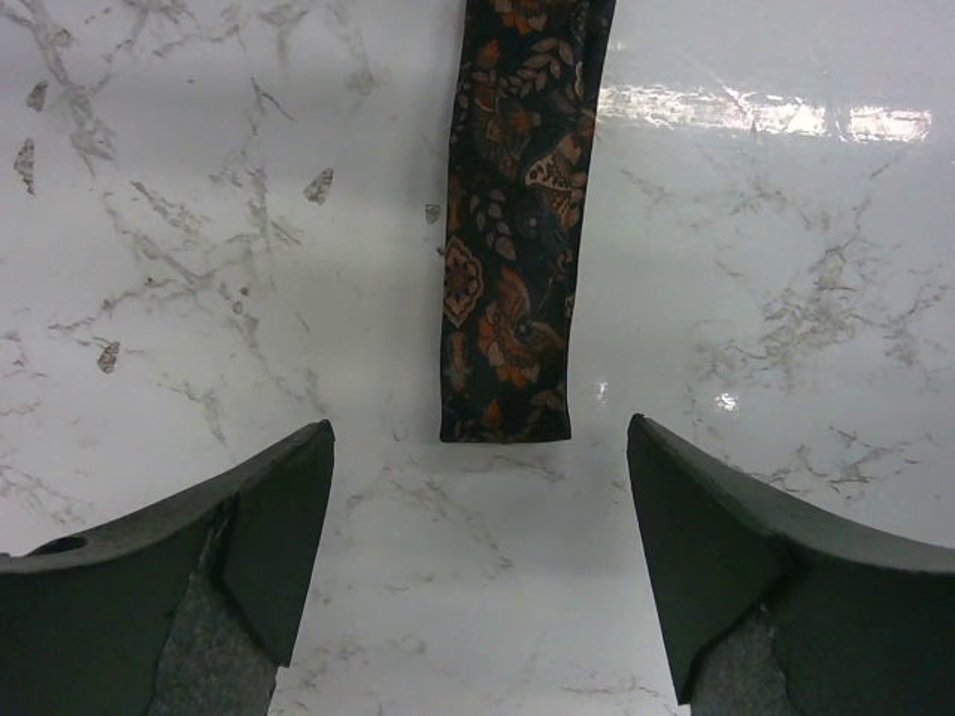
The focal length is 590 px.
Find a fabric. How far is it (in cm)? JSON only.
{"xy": [531, 55], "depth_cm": 14.5}
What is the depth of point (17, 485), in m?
0.188
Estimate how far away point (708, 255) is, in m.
0.161
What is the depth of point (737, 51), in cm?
15.5
